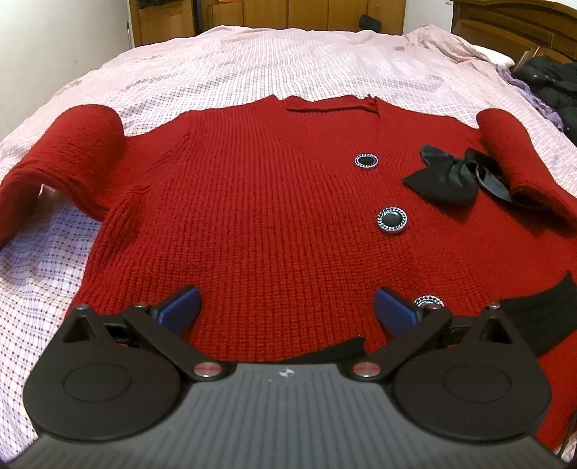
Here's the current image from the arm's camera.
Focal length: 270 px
Operator: distance from the surface at column 111, row 207 to the surface at column 132, row 161?
Robot: 9.5 cm
Operator: In this picture, how far from the camera is the surface at column 478, row 35?
Robot: 104.2 cm
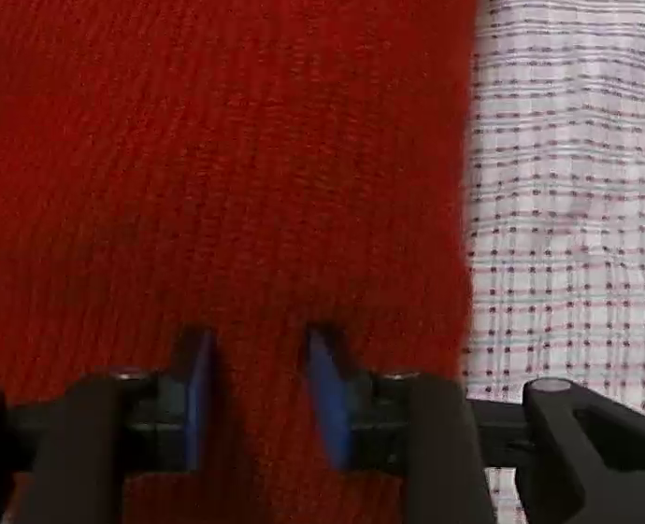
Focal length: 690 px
Operator: distance from the surface at column 386, row 436 to the surface at column 602, row 308?
Robot: 12.6 cm
Operator: In this picture, how far from the camera is the surface at column 642, row 324?
Robot: 19.5 cm
